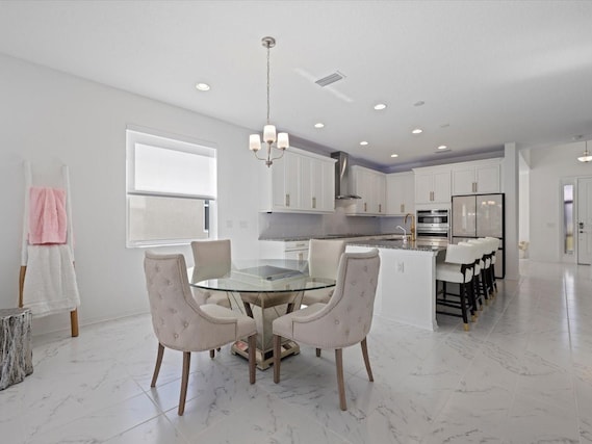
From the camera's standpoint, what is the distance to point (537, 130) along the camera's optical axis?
492 centimetres

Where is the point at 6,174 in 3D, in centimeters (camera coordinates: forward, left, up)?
(258, 268, 44)

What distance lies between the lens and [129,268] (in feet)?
11.1

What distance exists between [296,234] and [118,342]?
3.42 meters

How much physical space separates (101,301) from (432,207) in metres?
6.36

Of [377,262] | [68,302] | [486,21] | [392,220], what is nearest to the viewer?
[377,262]

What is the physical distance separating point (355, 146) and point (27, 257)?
5.21 meters

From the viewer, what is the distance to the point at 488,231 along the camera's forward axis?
5918 millimetres

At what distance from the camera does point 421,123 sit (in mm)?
4502

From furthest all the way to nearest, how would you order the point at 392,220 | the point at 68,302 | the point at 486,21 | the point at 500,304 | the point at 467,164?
the point at 392,220 → the point at 467,164 → the point at 500,304 → the point at 68,302 → the point at 486,21

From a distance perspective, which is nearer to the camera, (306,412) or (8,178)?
(306,412)

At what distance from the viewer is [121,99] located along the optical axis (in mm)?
3278

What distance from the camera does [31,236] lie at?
100 inches

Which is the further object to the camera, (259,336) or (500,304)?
(500,304)

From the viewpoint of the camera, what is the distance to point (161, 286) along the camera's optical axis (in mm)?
1712

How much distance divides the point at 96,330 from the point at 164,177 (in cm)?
193

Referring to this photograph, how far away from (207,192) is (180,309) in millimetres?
2731

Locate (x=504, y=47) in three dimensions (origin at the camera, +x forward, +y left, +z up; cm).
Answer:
(259, -178, 150)

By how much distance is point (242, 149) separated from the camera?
15.1ft

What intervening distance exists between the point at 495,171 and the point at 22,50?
7.24m

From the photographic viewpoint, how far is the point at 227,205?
14.2 feet

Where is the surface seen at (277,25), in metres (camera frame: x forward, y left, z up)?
(2.24, 0.15, 1.51)

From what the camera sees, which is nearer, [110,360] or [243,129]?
[110,360]
